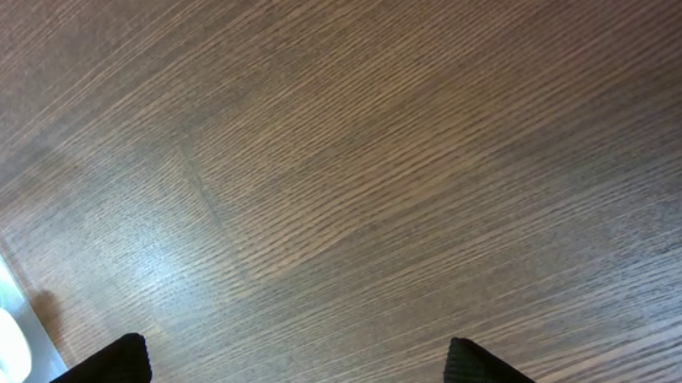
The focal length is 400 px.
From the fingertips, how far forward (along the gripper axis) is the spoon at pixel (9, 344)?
13.9 cm in the pointing direction.
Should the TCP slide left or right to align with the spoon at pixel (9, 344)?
Left, no doubt.
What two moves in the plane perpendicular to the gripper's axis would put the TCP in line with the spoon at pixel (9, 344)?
The gripper should go 20.3 cm to the left and 13.1 cm down.
